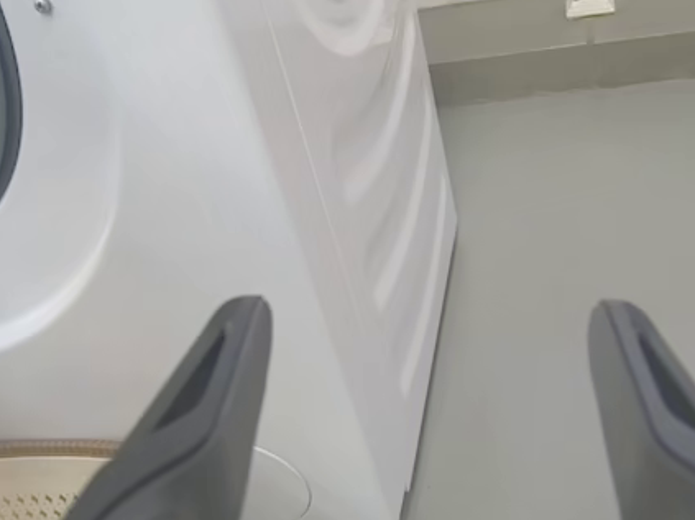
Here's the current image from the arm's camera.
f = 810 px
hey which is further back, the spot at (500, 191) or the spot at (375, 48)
spot at (500, 191)
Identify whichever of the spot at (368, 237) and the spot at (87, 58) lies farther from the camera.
spot at (368, 237)
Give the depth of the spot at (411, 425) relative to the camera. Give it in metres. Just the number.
0.674
